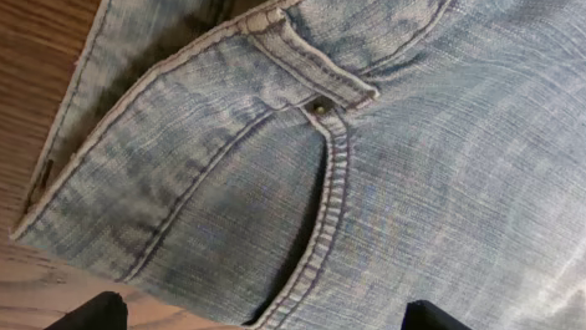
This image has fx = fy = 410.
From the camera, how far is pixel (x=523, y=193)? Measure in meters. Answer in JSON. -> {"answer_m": 0.212}
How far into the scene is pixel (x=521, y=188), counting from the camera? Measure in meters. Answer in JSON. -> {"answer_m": 0.211}
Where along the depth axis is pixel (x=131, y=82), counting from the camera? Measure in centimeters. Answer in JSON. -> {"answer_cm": 14.8}
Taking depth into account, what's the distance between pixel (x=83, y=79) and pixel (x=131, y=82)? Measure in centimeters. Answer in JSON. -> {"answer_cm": 1.7}
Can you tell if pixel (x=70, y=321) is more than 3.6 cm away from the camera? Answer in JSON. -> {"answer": true}
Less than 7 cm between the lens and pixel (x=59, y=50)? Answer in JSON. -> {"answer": false}
